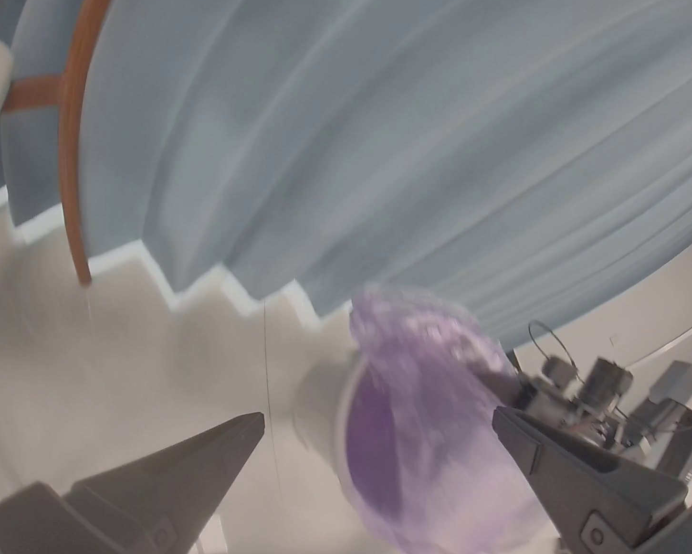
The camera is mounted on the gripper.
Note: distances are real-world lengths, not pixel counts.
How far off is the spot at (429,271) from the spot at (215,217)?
560mm

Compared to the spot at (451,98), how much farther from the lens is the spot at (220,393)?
180mm

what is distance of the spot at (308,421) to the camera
536mm

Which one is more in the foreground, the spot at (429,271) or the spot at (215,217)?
the spot at (215,217)

